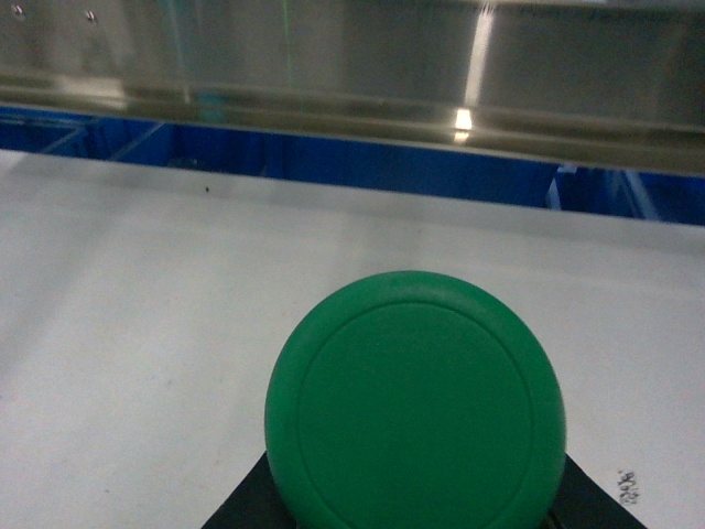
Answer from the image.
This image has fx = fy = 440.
The spot at (540, 118) appears at a camera distance of 0.31 metres.
As the crow flies, the green button located at (416, 403) to the spot at (604, 283) is 0.34 metres.
Between the green button located at (416, 403) and the spot at (604, 283), the one closer to the camera is the green button located at (416, 403).
For the spot at (61, 485) versus the spot at (9, 364), the deeper object is the spot at (9, 364).
Seen from the camera, the spot at (628, 144) lies at a depth of 0.31 metres.
The camera sees the spot at (164, 390) at a depth of 0.29 metres.
